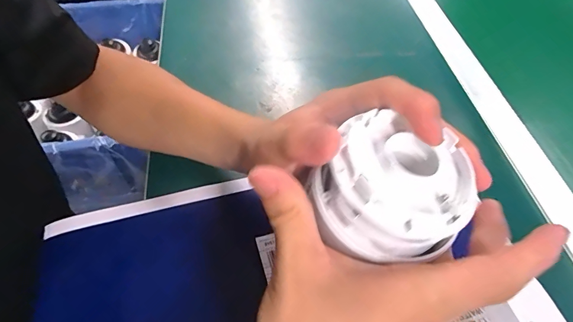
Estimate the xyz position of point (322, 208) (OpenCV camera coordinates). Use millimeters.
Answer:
(17, 22, 167)

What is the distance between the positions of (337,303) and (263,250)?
14.5 centimetres

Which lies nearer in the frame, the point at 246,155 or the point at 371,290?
the point at 371,290

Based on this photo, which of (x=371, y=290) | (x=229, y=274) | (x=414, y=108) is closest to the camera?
(x=371, y=290)

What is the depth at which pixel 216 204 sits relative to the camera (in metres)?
0.307

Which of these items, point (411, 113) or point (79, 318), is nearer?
point (411, 113)

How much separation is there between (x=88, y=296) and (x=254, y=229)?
0.421 ft

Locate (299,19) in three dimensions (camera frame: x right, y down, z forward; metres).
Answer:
(0.028, -0.308, 0.786)

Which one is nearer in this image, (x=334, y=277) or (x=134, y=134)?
(x=334, y=277)

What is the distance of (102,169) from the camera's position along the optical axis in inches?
24.49

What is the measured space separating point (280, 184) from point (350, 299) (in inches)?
2.15

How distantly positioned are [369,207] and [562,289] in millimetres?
216

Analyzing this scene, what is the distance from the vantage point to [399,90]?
17.2cm

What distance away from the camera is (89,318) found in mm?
252

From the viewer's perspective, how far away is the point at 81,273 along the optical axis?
270 millimetres

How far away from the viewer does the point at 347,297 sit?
0.472 feet

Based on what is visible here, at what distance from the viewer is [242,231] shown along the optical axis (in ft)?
0.962

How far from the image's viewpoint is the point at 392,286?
0.471 feet

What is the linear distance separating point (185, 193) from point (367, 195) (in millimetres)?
203

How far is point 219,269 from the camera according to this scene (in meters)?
0.278

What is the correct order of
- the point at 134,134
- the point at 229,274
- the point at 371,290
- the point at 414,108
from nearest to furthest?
the point at 371,290 → the point at 414,108 → the point at 229,274 → the point at 134,134

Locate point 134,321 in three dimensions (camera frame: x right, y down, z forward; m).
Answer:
(-0.106, 0.112, 0.252)
